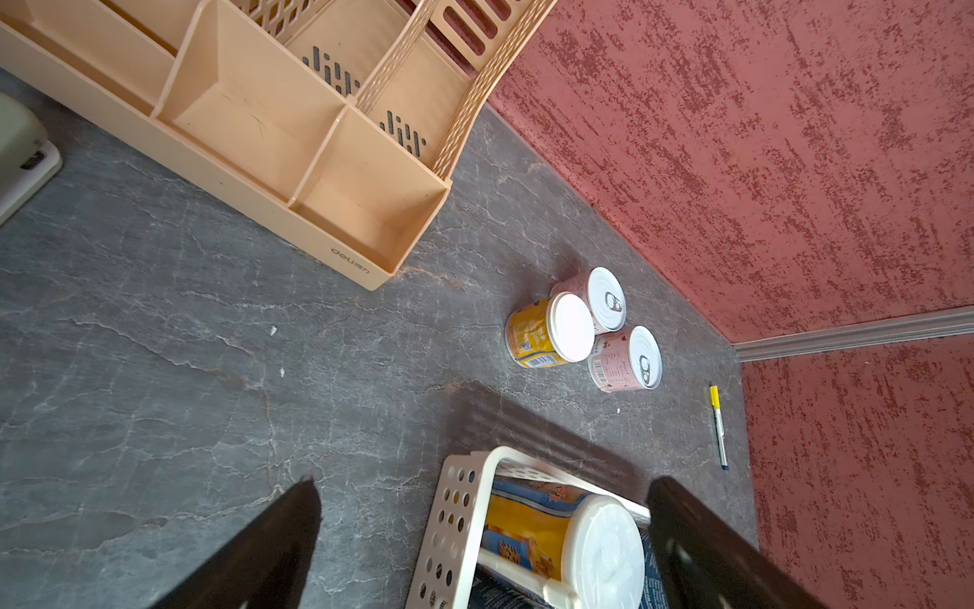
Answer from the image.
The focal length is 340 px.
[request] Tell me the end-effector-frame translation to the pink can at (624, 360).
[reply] Right 17.4 cm; down 16.3 cm; forward 28.4 cm.
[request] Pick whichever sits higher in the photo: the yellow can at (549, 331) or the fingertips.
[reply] The yellow can at (549, 331).
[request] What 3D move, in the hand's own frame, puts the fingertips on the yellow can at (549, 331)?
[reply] Right 6.4 cm; down 8.4 cm; forward 22.0 cm.
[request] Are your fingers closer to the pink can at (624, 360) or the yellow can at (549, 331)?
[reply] The yellow can.
